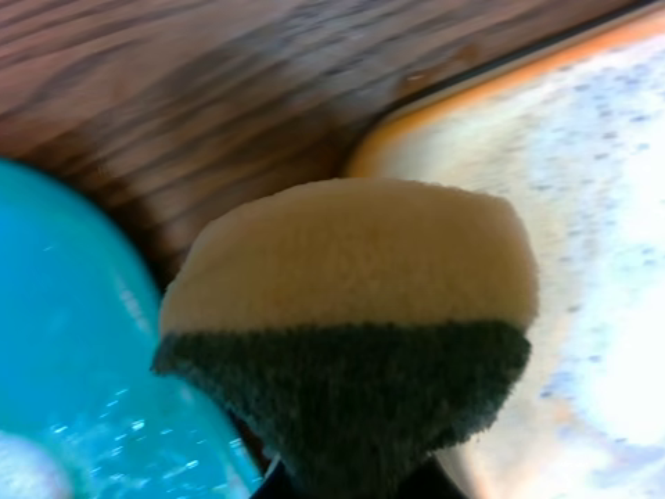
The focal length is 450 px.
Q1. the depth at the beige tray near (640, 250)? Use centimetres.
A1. Around 13.8 centimetres.

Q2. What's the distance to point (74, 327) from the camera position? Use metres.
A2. 0.141 metres, roughly.

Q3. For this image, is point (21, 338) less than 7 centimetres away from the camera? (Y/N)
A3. N

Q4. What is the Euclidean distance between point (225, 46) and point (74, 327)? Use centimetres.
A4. About 9.5 centimetres, straight-line.

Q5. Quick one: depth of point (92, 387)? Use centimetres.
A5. Looks like 14.7 centimetres.

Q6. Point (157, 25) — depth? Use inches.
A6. Around 4.8 inches.

